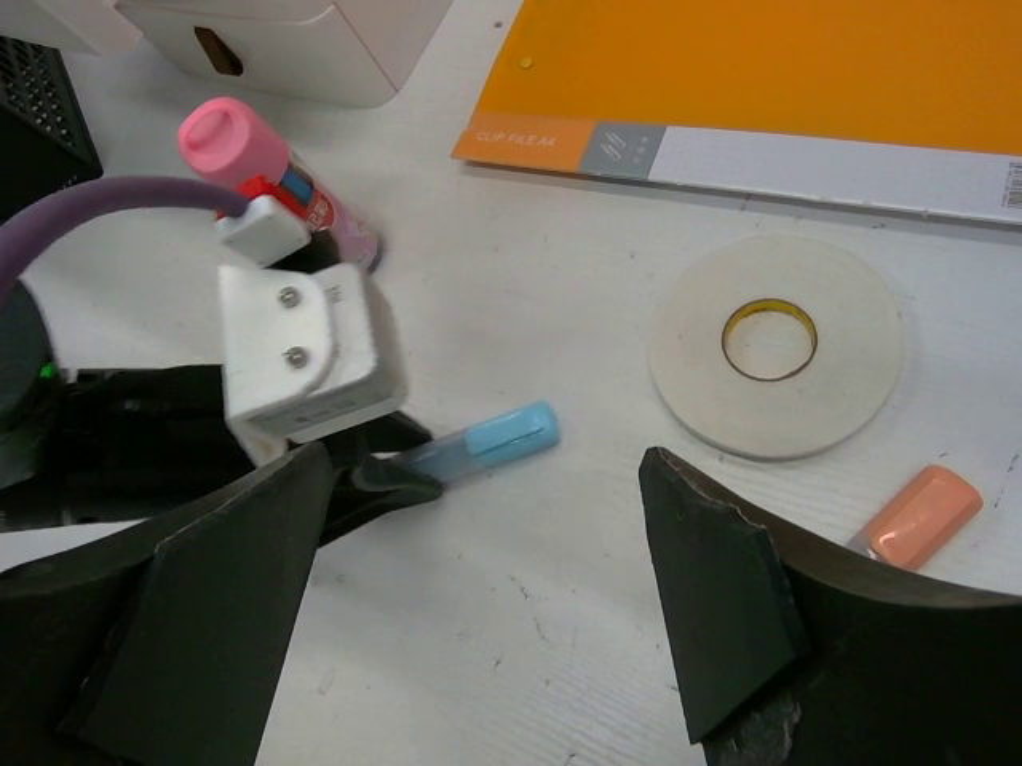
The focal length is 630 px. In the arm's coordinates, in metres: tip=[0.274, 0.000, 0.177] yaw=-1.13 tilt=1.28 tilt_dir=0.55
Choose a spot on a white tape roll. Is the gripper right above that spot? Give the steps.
White tape roll: at (796, 415)
Going straight down, the gripper lands at: (615, 550)
Offset right in the picture: about 0.086 m
Offset up in the picture: about 0.053 m
Picture right, in the arm's axes = (cos(yaw), sin(yaw)) = (cos(-1.13), sin(-1.13)) = (0.427, -0.904)
Picture up, in the arm's axes = (-sin(yaw), cos(yaw)) = (0.904, 0.427)
Move = offset right * picture right + offset up * picture up = 0.086 * (0.427, -0.904) + 0.053 * (0.904, 0.427) = (0.085, -0.055) m
New position = tip + move = (0.274, 0.000) + (0.085, -0.055) = (0.359, -0.055) m
Length of the move = sqrt(0.085^2 + (-0.055)^2) = 0.101 m
Lined up (within 0.02 m)? 0.101 >= 0.02, so no
